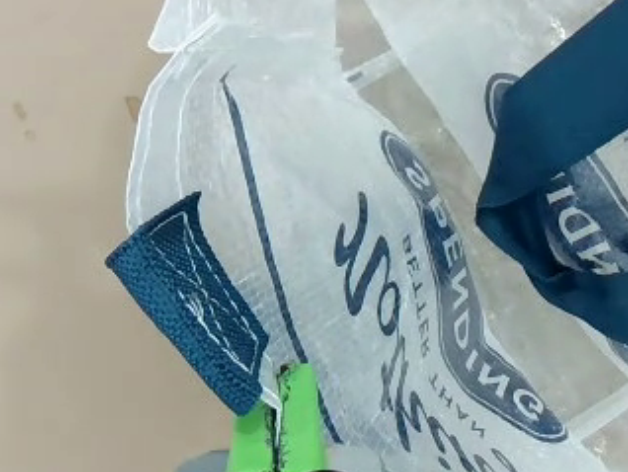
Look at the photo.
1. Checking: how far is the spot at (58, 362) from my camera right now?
34.5 centimeters from the camera.
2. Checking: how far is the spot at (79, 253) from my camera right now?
34.5 centimeters from the camera.
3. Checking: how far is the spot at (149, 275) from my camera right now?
12.9 centimeters from the camera.
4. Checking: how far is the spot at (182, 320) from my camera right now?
13.3 centimeters from the camera.
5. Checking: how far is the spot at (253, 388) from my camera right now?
13.9 centimeters from the camera.
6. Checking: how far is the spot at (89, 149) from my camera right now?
34.5 centimeters from the camera.
